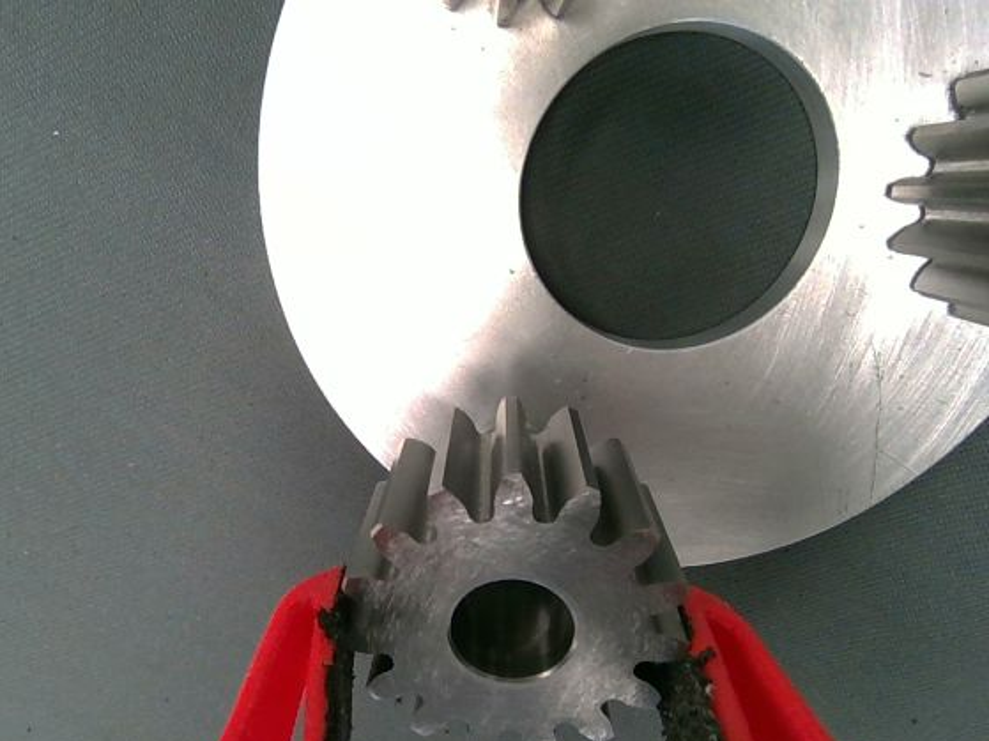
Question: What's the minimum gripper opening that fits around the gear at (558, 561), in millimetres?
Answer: The gear at (558, 561): about 38 millimetres.

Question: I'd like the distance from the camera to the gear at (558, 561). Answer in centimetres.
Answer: Approximately 7.8 centimetres.

